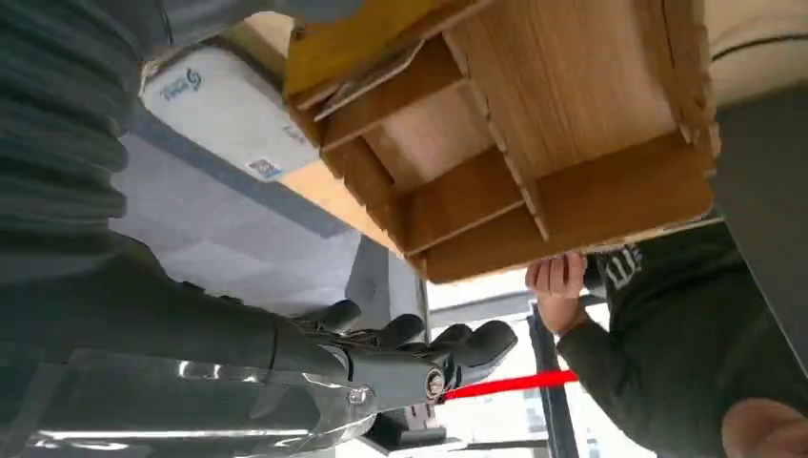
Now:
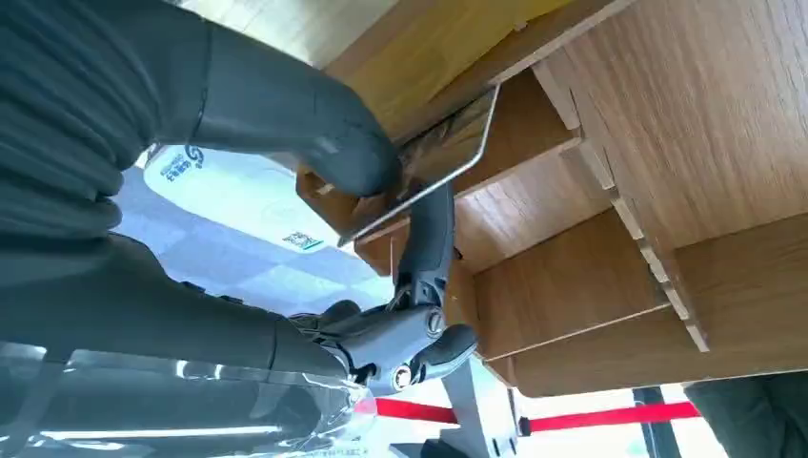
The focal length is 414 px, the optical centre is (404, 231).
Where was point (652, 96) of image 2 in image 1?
[517, 65]
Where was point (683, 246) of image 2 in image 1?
[540, 177]
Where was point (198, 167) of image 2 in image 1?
[195, 90]
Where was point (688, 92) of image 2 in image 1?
[538, 64]
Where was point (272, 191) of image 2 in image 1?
[250, 118]
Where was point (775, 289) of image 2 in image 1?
[587, 198]
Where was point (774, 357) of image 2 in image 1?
[582, 238]
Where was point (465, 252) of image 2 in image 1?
[396, 178]
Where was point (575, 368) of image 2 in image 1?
[469, 261]
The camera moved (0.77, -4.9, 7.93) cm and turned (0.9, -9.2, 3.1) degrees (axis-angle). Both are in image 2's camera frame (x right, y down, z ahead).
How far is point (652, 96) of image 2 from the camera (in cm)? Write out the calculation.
Match in image 1: (517, 65)
Lens distortion: small
Without the rotation = (517, 65) rotated by (-0.9, 9.2, -3.1) degrees = (582, 55)
Disparity in x = 582 - 652 = -70 px
Pixels from centre = 582 - 404 = 178 px
Depth = (focal length * move right - pixels from centre * move ahead) / disparity = (414 * 0.77 - 178 * 7.93) / (-70) = (318.78 - 1411.54) / (-70) = -1092.76 / (-70) = 15.6 cm
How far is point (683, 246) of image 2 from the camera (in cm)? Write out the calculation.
Match in image 1: (540, 177)
Lens distortion: small
Without the rotation = (540, 177) rotated by (-0.9, 9.2, -3.1) degrees = (615, 170)
Disparity in y = 170 - 246 = -76 px
Pixels from centre = 170 - 231 = -61 px
Depth = (focal length * move down - pixels from centre * move ahead) / disparity = (414 * (-4.9) - (-61) * 7.93) / (-76) = (-2028.6 - (-483.73)) / (-76) = -1544.87 / (-76) = 20.3 cm
